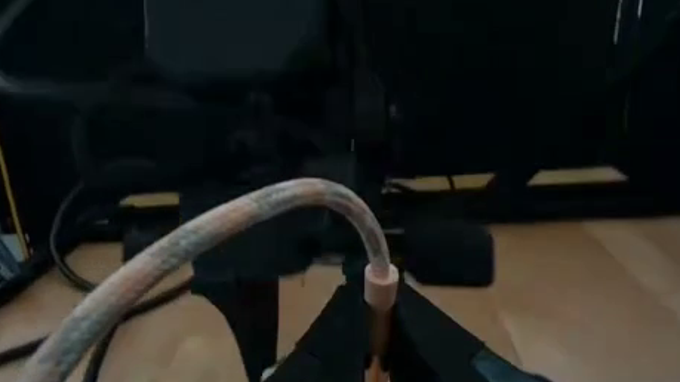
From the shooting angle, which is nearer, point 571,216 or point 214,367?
point 214,367

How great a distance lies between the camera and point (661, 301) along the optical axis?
1.331 feet

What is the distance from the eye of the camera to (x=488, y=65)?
72.1cm

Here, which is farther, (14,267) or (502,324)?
(14,267)

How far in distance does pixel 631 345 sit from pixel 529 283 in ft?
0.346

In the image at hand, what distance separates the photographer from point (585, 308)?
404 millimetres

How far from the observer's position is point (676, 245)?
49.6cm

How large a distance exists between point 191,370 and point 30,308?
216 mm

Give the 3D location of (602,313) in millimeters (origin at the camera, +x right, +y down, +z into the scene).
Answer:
(218, 102, 398)

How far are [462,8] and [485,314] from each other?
472 mm

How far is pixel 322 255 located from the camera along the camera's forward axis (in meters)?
0.165

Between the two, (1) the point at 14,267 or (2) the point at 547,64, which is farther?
(2) the point at 547,64

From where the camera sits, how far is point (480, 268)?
0.188 m

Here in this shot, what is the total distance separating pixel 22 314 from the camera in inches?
17.57

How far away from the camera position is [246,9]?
14.9 cm

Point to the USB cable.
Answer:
(203, 239)

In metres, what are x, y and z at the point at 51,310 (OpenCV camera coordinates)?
(-0.281, 0.116, 0.449)

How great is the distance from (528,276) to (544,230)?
0.113m
